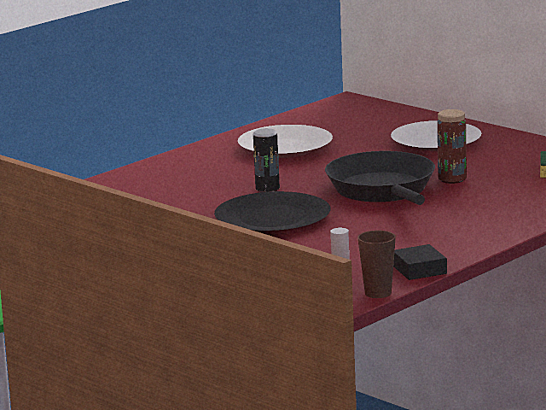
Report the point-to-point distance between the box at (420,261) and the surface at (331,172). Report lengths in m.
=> Straight line: 0.59m.
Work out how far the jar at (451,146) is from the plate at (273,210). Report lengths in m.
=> It's about 0.42m.
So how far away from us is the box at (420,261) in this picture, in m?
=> 3.98m or so.
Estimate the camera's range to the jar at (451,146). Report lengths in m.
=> Close to 4.47m.
